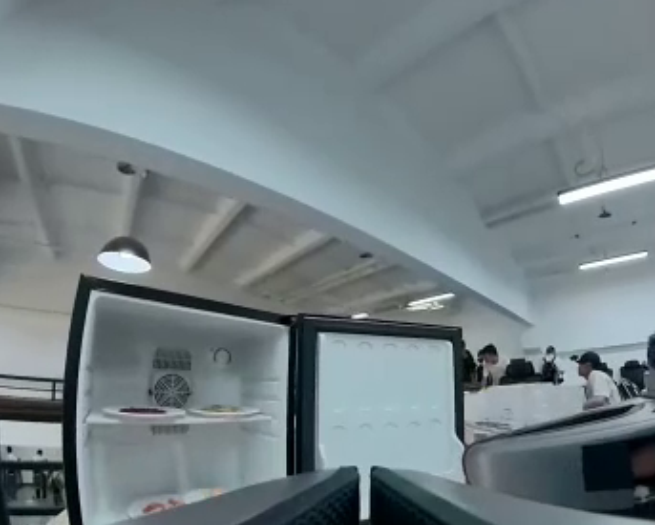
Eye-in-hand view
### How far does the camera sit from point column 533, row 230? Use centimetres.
395 centimetres

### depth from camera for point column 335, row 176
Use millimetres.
2202 millimetres

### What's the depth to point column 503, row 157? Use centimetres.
313 centimetres

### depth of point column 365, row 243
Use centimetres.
242 centimetres

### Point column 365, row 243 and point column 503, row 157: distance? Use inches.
89 inches

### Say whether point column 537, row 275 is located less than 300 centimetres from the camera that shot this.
No

